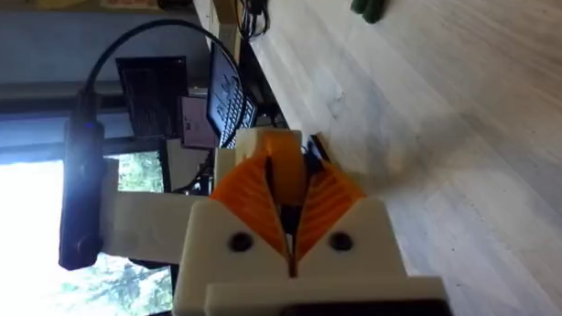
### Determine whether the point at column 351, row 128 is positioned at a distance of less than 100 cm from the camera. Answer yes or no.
yes

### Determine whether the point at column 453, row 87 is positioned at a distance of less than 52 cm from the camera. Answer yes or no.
yes

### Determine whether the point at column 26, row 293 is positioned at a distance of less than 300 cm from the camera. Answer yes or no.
yes

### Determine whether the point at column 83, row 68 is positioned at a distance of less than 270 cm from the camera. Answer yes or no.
yes

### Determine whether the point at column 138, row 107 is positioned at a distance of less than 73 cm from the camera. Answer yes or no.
no

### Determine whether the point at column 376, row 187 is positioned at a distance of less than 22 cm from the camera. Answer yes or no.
no

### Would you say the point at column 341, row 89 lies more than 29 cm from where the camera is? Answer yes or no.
yes

